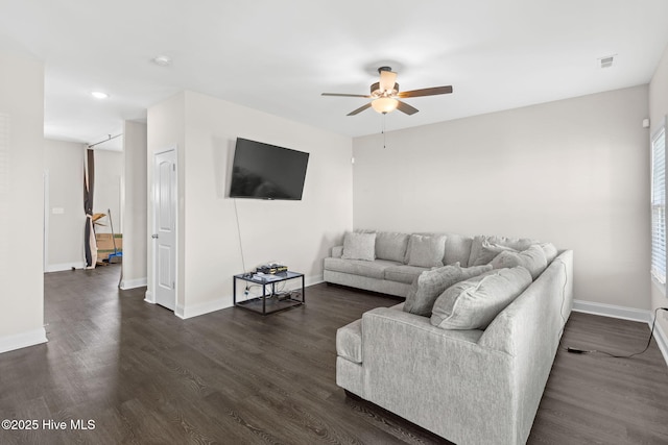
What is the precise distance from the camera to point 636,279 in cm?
372

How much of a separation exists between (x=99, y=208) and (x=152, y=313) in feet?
16.5

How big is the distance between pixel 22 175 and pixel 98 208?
5.21 meters

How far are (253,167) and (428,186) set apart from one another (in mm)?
2877

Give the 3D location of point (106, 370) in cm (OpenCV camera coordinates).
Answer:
(-182, 119, 255)

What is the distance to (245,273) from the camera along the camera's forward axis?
4.43m

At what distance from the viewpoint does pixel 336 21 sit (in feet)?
8.02

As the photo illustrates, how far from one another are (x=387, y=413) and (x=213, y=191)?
325cm

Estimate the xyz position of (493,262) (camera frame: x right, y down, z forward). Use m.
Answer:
(1.42, 0.35, 2.84)

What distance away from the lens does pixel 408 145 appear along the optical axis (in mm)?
5562

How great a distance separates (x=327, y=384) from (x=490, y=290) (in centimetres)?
135

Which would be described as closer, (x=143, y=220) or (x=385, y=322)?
(x=385, y=322)

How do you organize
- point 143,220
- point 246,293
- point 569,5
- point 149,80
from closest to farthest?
point 569,5
point 149,80
point 246,293
point 143,220

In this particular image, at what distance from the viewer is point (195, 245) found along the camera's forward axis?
3.91 m

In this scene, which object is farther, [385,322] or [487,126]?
[487,126]

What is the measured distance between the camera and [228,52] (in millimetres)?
2918

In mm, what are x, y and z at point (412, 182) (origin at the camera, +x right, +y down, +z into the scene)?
(1370, -689, 5531)

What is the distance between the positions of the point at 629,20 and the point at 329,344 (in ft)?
11.9

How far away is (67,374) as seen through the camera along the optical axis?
8.15 ft

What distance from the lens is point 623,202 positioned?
148 inches

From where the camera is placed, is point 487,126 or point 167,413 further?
point 487,126

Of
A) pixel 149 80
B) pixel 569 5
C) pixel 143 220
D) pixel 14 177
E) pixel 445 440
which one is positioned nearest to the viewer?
pixel 445 440

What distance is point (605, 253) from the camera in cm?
388
